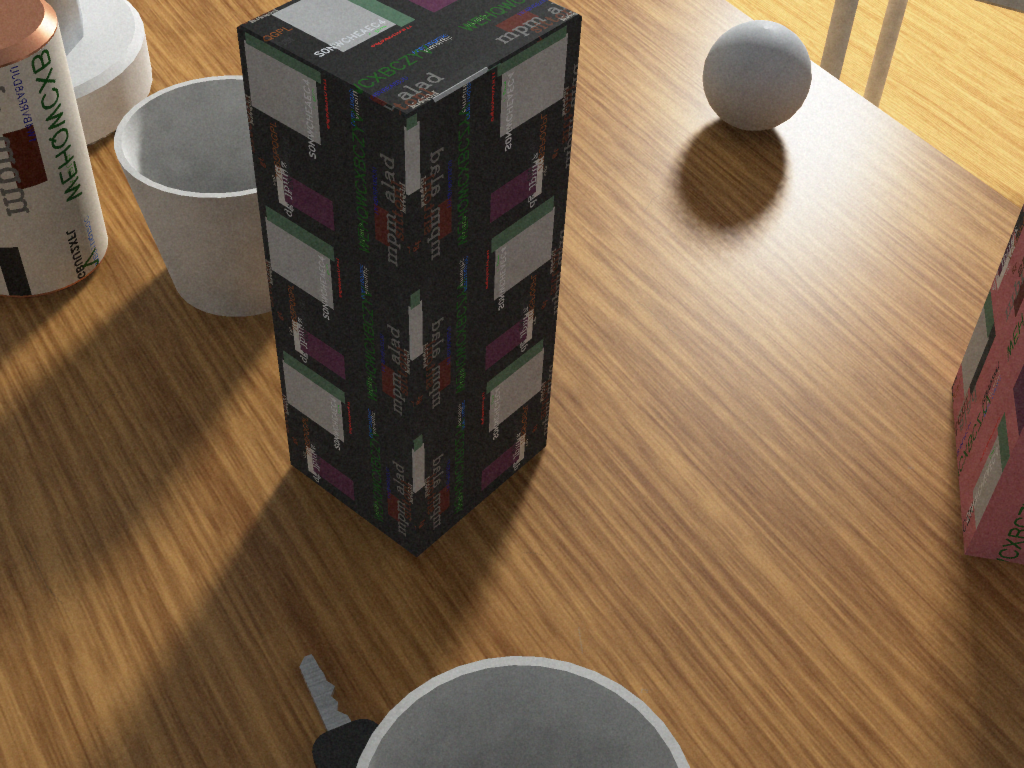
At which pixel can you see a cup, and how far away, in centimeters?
(199,158), 59.3 centimeters

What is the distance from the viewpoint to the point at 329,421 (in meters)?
0.48

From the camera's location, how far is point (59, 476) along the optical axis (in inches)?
20.07

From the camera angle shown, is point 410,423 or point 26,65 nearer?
point 410,423

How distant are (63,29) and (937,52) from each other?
75.61 inches

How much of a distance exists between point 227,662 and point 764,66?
399 mm

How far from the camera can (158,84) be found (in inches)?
27.93

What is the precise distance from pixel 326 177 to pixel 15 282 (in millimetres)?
242

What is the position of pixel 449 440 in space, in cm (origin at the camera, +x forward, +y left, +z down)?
(46.2, 2.2, 2.0)

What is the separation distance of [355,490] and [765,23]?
34.4cm

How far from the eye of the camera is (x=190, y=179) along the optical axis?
59.4 centimetres

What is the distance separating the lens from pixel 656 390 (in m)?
0.56

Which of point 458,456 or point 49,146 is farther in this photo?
point 49,146

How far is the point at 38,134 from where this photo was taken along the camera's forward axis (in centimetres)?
52.9

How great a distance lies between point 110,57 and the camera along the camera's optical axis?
0.66 meters

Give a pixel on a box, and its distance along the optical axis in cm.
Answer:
[413,241], 38.2 cm

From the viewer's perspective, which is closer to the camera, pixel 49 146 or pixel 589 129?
pixel 49 146

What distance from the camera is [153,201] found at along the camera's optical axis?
20.81 inches

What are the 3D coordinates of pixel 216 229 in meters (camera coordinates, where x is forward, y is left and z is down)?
(0.532, 0.121, -0.063)
